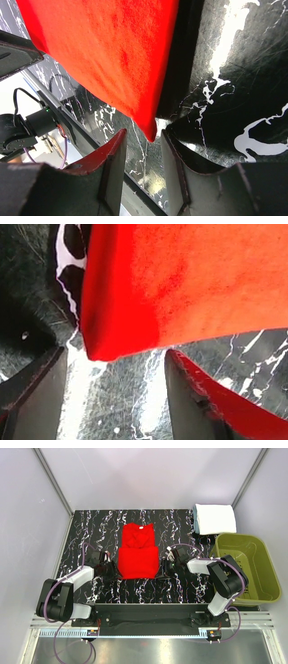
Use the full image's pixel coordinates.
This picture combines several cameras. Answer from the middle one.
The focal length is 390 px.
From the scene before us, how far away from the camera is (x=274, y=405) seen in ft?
0.969

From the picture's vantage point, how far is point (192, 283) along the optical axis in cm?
15.3

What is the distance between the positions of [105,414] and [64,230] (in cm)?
9.8

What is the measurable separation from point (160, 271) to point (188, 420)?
0.055 meters

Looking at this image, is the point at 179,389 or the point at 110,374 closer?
the point at 179,389

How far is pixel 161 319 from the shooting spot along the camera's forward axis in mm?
152

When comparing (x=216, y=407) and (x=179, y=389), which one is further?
(x=179, y=389)

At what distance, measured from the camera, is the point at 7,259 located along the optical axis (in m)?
0.117

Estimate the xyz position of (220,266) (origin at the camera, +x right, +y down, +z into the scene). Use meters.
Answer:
(0.030, -0.026, 0.155)

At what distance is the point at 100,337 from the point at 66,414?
5.4 cm

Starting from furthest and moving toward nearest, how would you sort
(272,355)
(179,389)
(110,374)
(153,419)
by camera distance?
(272,355), (153,419), (110,374), (179,389)

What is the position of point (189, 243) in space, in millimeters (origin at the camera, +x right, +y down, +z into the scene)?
(16, -32, 139)

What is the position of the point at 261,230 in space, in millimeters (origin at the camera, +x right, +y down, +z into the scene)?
(46, -40, 155)

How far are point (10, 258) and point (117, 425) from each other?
0.364 feet

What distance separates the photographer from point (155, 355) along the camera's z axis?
0.604ft

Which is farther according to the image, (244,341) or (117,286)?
(244,341)

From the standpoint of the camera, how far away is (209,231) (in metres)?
0.141

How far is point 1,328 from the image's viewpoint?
0.425 feet

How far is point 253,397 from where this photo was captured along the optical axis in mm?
267

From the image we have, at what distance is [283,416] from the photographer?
0.319 m

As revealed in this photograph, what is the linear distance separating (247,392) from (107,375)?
0.120 metres

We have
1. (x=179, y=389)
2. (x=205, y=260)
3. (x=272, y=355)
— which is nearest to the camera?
(x=179, y=389)
